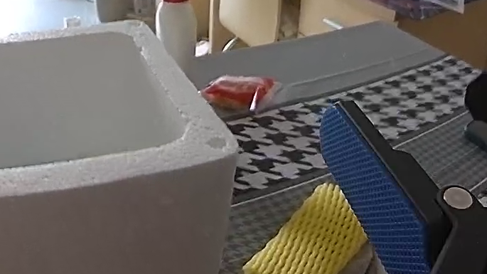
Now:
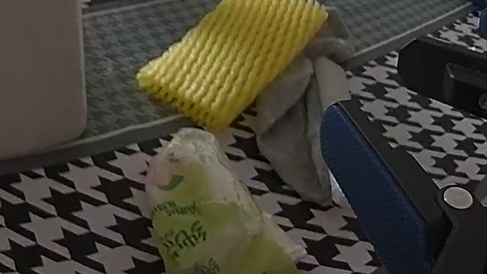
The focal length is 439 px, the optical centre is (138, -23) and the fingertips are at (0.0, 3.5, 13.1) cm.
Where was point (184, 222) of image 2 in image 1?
out of view
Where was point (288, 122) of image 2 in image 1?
out of view
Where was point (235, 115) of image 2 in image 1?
out of view
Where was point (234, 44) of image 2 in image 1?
[316, 242]
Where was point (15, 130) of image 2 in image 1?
out of view
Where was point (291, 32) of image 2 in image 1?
[357, 233]
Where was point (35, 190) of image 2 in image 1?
out of view
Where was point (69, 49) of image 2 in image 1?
[211, 271]
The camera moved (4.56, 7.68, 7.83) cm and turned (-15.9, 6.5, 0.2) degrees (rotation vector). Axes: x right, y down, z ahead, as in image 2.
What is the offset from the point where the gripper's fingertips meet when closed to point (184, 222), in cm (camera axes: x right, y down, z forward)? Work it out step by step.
Same point in image 1: out of view, so can't triangulate
Estimated depth ≈ 15.2 cm
Right of the camera ≈ 1.8 cm
Down from the camera ≈ 9.5 cm
From the fingertips = (right, down, depth) - fingertips = (1.8, 9.5, 15.2) - (0.0, 3.5, 13.1) = (1.8, 6.0, 2.1) cm
If I closed now, would that point be between the fingertips? no
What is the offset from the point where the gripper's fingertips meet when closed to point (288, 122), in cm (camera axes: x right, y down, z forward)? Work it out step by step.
Same point in image 1: out of view, so can't triangulate
Estimated depth ≈ 21.4 cm
Right of the camera ≈ 7.9 cm
Down from the camera ≈ 7.6 cm
From the fingertips = (right, down, depth) - fingertips = (7.9, 7.6, 21.4) - (0.0, 3.5, 13.1) = (7.9, 4.1, 8.3) cm
If I closed now, would that point be between the fingertips? no
